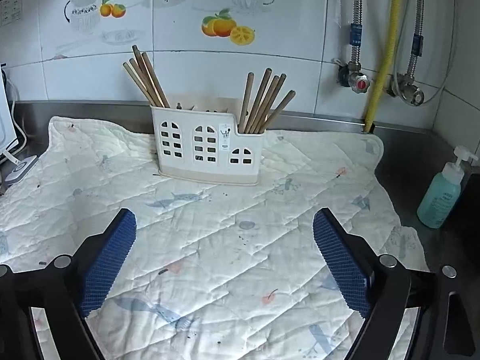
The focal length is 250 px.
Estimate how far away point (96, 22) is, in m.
0.434
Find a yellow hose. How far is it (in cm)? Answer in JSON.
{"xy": [394, 21], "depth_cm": 32.0}
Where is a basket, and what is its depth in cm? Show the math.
Location: (200, 144)
Edge pixels: (155, 135), (262, 144)
Apparent size = √((262 − 155)² + (144 − 135)²) = 107 px
Actual size ≈ 18.6 cm
Distance from the camera = focal length × actual size ÷ apparent size = 250 × 18.6 ÷ 107 = 43.5 cm
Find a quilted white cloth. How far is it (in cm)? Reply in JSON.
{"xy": [224, 296], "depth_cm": 25.0}
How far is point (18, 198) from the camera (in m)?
0.352
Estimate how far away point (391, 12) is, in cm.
31.8
